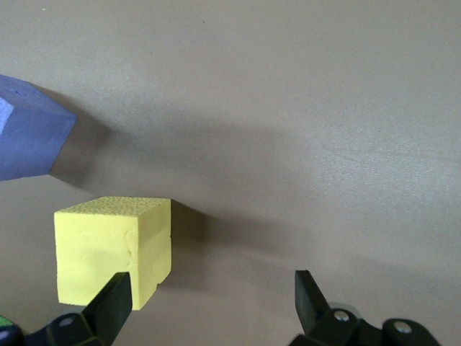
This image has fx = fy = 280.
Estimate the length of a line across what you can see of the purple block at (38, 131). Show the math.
Actual size ≈ 7.0 cm
Edge pixels: (38, 90), (38, 175)
Size in the image = 175 − 90 = 85 px
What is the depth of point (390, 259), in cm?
20.9
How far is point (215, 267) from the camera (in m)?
0.229
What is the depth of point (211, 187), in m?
0.223
